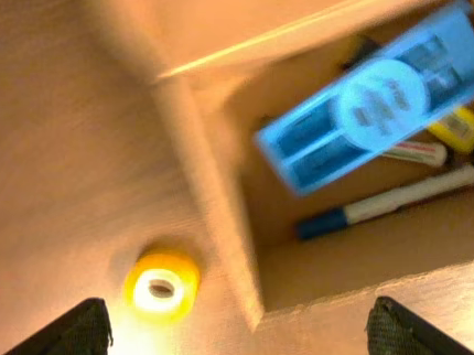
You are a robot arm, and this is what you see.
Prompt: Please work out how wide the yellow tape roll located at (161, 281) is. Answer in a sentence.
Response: I'd put it at 54 mm.

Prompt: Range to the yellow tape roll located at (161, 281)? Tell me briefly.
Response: Somewhere near 281 mm.

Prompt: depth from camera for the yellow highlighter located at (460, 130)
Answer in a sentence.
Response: It's 241 mm away.

